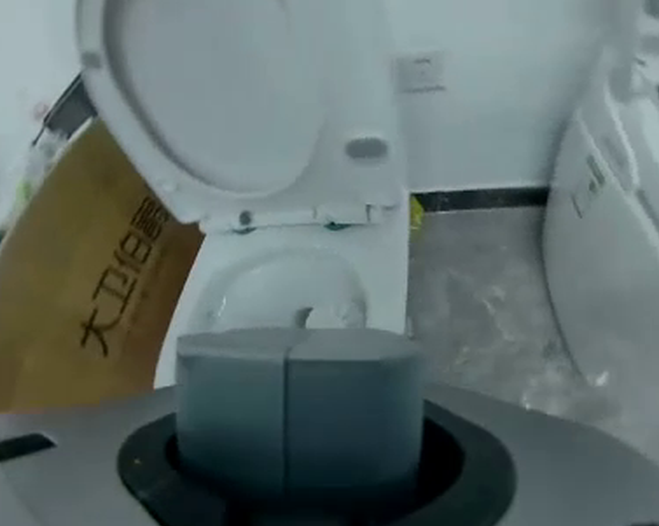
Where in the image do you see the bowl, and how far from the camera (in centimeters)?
(287,292), 48.9 centimeters

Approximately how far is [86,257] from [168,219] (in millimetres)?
215

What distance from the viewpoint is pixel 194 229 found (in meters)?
0.642

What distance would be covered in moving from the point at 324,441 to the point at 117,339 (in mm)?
578

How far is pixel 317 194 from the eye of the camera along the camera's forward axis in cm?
32.2

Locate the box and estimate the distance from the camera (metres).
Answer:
[79, 289], 0.373 metres

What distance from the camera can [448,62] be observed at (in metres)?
0.400

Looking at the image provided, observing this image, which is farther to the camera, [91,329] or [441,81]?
[441,81]

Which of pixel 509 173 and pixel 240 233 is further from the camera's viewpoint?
pixel 509 173

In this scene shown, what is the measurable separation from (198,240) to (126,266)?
0.210 metres

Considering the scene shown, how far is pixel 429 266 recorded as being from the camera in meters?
0.727

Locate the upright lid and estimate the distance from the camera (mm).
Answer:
(221, 42), 189 mm

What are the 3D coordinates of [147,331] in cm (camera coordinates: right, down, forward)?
(-39.8, 15.6, 50.7)

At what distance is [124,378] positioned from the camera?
443mm

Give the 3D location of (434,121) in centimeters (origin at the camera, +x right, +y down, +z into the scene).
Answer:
(23.8, -31.6, 52.3)

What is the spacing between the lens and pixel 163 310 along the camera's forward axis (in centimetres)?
54.7

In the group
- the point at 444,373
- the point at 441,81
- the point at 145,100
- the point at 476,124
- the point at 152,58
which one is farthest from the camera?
the point at 444,373

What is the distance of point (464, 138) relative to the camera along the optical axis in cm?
54.7

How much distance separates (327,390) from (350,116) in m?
0.230

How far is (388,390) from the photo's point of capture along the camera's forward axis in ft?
0.221
